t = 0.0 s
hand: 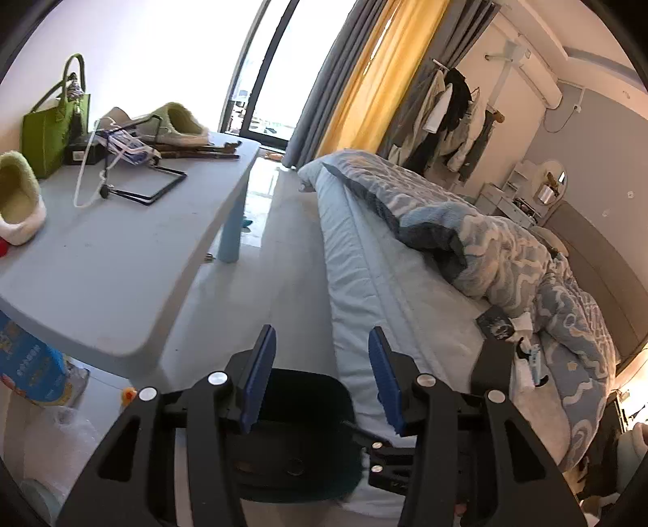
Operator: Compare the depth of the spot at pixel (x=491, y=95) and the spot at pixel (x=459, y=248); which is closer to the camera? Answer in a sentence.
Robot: Comparing the spot at pixel (x=491, y=95) with the spot at pixel (x=459, y=248), the nearer to the camera is the spot at pixel (x=459, y=248).
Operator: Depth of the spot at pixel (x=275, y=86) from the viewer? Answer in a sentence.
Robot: From where the picture was taken, the spot at pixel (x=275, y=86) is about 171.7 cm away.
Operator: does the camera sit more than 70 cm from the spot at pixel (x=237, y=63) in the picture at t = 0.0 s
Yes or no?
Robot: yes
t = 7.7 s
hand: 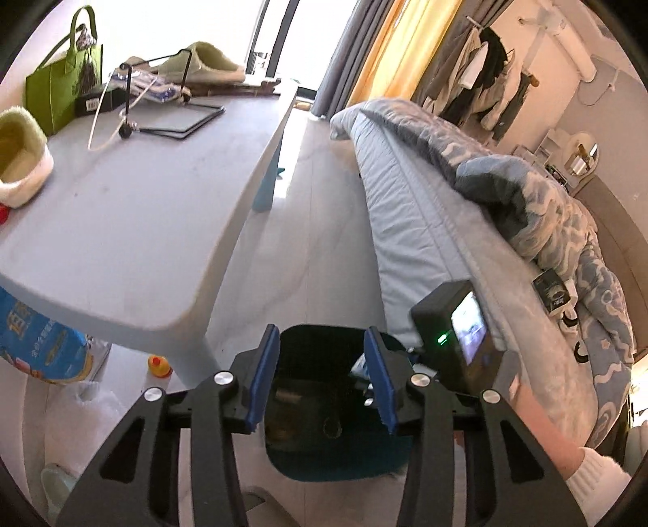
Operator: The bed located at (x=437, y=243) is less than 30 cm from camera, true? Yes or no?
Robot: no
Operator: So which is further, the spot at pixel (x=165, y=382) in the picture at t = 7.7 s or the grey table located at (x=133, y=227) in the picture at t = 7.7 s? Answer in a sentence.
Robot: Out of the spot at pixel (x=165, y=382) in the picture at t = 7.7 s and the grey table located at (x=133, y=227) in the picture at t = 7.7 s, the one further from the camera is the spot at pixel (x=165, y=382) in the picture at t = 7.7 s.
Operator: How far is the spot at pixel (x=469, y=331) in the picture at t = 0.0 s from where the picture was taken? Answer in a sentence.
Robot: The spot at pixel (x=469, y=331) in the picture at t = 0.0 s has a depth from the camera of 35.7 cm.
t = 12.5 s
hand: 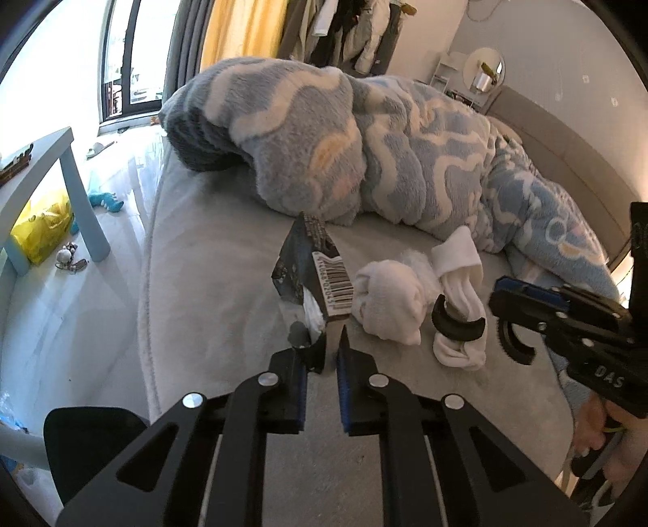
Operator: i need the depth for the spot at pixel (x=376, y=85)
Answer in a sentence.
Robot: The camera sees the spot at pixel (x=376, y=85) at a depth of 24.0 cm.
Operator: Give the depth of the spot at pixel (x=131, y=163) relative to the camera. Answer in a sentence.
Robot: The picture puts the spot at pixel (x=131, y=163) at a depth of 95.5 cm.
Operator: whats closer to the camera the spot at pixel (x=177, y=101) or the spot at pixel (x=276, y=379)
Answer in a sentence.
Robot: Depth-wise, of the spot at pixel (x=177, y=101) and the spot at pixel (x=276, y=379), the nearer is the spot at pixel (x=276, y=379).
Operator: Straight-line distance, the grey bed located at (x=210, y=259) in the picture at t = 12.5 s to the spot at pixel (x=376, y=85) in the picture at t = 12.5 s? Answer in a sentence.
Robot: The segment joining the grey bed located at (x=210, y=259) in the picture at t = 12.5 s and the spot at pixel (x=376, y=85) in the picture at t = 12.5 s has a length of 27.3 cm.
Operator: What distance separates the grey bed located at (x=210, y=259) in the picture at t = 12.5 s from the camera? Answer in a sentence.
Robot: Along the camera's viewing axis, the grey bed located at (x=210, y=259) in the picture at t = 12.5 s is 18.7 cm out.
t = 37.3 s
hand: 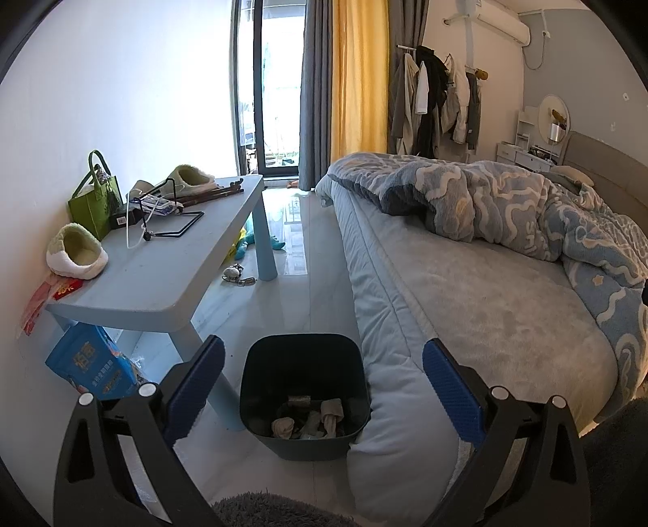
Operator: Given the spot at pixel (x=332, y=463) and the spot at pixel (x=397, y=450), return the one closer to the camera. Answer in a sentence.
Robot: Measured from the camera, the closer of the spot at pixel (x=332, y=463) and the spot at pixel (x=397, y=450) is the spot at pixel (x=397, y=450).
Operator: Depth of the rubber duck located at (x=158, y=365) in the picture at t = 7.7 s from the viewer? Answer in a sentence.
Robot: The rubber duck located at (x=158, y=365) in the picture at t = 7.7 s has a depth from the camera of 44.5 cm.
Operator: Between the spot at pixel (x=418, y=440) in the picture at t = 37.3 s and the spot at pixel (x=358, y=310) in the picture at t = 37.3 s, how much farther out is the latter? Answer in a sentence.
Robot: Along the optical axis, the spot at pixel (x=358, y=310) in the picture at t = 37.3 s lies beyond the spot at pixel (x=418, y=440) in the picture at t = 37.3 s by 38.6 cm.
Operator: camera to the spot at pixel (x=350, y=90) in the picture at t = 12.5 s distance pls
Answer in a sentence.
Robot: The spot at pixel (x=350, y=90) in the picture at t = 12.5 s appears at a camera distance of 18.2 cm.
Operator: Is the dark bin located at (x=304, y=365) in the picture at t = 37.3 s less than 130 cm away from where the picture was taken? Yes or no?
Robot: yes
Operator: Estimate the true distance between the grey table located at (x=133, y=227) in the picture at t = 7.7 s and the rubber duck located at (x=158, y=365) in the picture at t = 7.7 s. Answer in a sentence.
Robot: The grey table located at (x=133, y=227) in the picture at t = 7.7 s and the rubber duck located at (x=158, y=365) in the picture at t = 7.7 s are 44.5 cm apart.
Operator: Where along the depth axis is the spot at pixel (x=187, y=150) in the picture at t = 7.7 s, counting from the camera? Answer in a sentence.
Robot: Seen from the camera, the spot at pixel (x=187, y=150) in the picture at t = 7.7 s lies at a depth of 22.8 cm.
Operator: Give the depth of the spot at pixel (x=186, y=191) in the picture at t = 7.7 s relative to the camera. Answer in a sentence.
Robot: Looking through the camera, the spot at pixel (x=186, y=191) in the picture at t = 7.7 s is about 19.0 cm away.
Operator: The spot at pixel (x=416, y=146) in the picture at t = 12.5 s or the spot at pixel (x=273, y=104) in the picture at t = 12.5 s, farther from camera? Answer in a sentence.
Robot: Comparing the spot at pixel (x=273, y=104) in the picture at t = 12.5 s and the spot at pixel (x=416, y=146) in the picture at t = 12.5 s, the more distant object is the spot at pixel (x=416, y=146) in the picture at t = 12.5 s.
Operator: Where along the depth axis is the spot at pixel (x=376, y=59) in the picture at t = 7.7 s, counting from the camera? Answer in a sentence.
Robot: The distance from the camera to the spot at pixel (x=376, y=59) in the picture at t = 7.7 s is 125.2 cm.
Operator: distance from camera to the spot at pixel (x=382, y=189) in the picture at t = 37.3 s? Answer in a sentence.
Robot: The spot at pixel (x=382, y=189) in the picture at t = 37.3 s is at a depth of 56.6 cm.
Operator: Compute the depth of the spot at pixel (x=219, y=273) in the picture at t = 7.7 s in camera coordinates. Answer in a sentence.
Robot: From the lens, the spot at pixel (x=219, y=273) in the picture at t = 7.7 s is about 17.9 cm away.
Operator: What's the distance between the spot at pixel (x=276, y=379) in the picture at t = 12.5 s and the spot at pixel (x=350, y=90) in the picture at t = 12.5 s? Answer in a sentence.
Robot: Measured in 3D, the distance from the spot at pixel (x=276, y=379) in the picture at t = 12.5 s to the spot at pixel (x=350, y=90) in the picture at t = 12.5 s is 22.8 cm.
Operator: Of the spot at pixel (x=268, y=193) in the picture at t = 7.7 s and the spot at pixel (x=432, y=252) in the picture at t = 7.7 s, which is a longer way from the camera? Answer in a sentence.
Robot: Comparing the spot at pixel (x=268, y=193) in the picture at t = 7.7 s with the spot at pixel (x=432, y=252) in the picture at t = 7.7 s, the object at greater depth is the spot at pixel (x=268, y=193) in the picture at t = 7.7 s.
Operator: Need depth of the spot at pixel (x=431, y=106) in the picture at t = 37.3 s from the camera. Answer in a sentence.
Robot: The depth at the spot at pixel (x=431, y=106) in the picture at t = 37.3 s is 148.2 cm.
